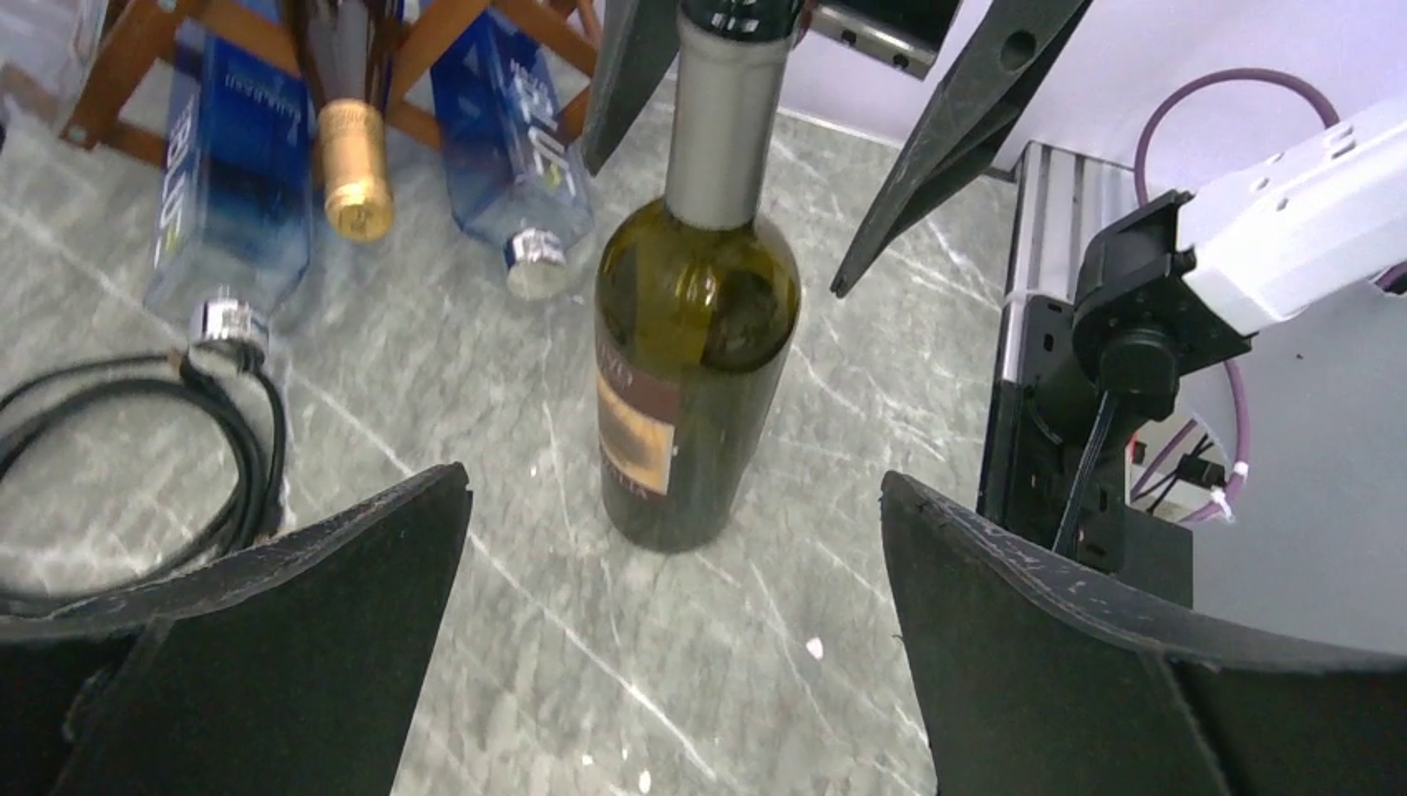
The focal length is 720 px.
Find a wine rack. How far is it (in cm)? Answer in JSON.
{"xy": [120, 70], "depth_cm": 37.7}
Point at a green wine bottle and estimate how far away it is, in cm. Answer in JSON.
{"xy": [696, 277], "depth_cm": 22.4}
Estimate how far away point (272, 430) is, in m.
0.403
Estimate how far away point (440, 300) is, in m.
0.466
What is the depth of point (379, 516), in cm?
11.0
